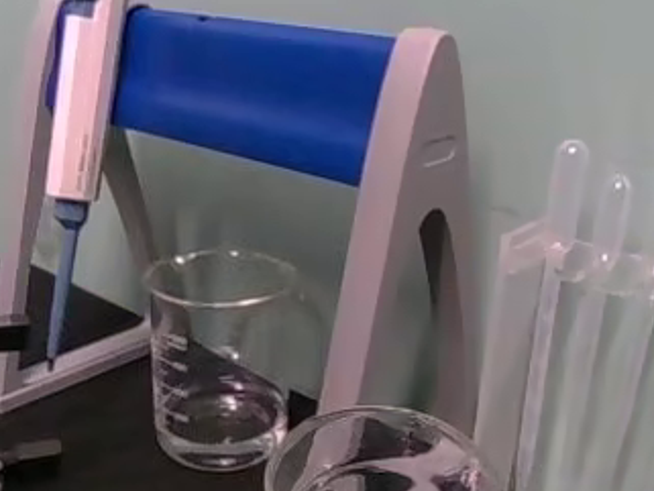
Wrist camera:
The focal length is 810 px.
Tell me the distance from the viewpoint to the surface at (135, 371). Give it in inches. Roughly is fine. 24 inches
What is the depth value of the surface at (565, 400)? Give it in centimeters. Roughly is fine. 44 centimeters
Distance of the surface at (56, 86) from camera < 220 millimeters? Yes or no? no
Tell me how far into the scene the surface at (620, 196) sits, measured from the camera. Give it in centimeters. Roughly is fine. 34 centimeters
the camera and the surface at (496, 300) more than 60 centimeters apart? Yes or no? no
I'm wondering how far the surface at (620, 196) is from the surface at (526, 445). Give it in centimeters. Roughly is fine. 14 centimeters
